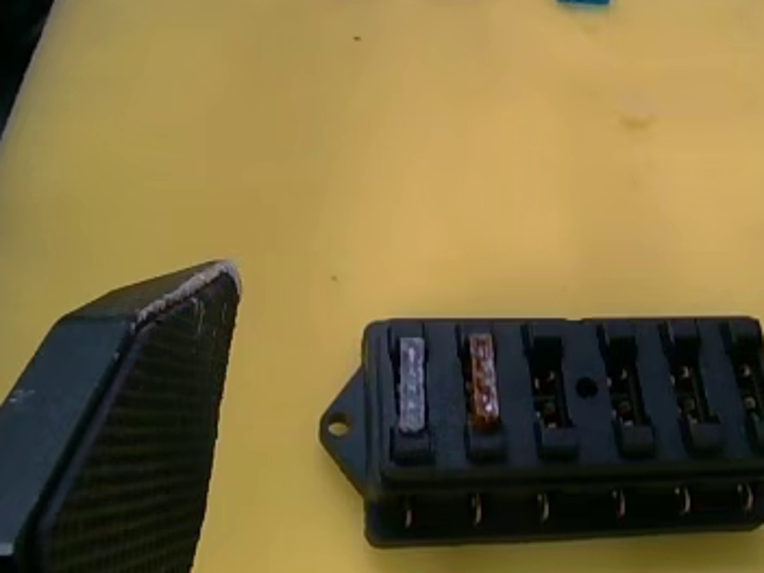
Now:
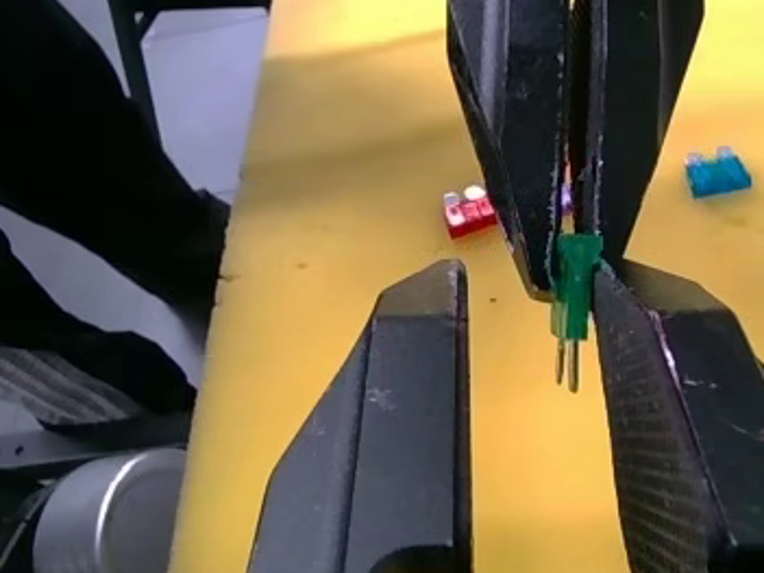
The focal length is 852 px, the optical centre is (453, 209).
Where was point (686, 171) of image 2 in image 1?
out of view
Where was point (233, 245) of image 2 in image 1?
out of view
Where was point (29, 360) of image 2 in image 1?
out of view
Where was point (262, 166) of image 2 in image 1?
out of view
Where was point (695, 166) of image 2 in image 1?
out of view
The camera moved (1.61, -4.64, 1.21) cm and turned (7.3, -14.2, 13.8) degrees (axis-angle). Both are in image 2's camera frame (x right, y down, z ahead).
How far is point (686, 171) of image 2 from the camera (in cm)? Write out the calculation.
Same point in image 1: out of view, so can't triangulate
Depth by eye: about 27.8 cm
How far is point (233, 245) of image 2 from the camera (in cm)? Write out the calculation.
Same point in image 1: out of view, so can't triangulate
Depth by eye: about 30.2 cm
